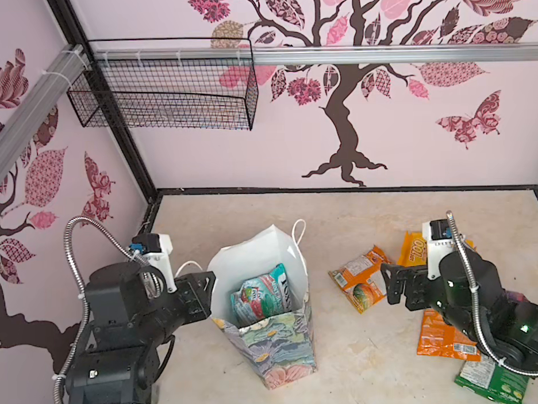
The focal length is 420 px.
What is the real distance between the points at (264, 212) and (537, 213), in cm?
77.5
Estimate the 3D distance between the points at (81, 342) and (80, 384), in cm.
6.1
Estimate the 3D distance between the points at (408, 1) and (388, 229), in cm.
55.0
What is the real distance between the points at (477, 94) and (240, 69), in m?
0.589
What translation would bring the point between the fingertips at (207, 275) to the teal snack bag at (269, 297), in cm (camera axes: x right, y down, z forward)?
7.9, 6.6, 18.1
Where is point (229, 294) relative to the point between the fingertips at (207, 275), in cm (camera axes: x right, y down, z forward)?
0.6, 5.2, 12.5
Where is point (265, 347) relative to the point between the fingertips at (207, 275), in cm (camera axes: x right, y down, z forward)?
9.3, 13.3, 3.8
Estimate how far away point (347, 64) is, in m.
0.990
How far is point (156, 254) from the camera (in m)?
0.606
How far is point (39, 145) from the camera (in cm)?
80.1
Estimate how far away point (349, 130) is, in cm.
114.0
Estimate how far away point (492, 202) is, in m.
1.210
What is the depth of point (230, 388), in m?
0.871
